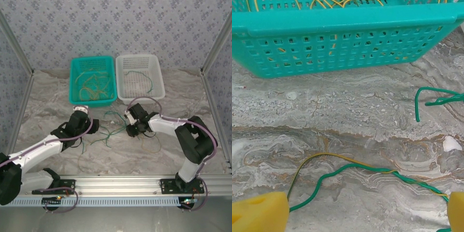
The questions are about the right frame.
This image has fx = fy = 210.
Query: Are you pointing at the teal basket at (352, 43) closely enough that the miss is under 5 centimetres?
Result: No
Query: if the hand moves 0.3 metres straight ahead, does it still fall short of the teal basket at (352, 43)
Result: No
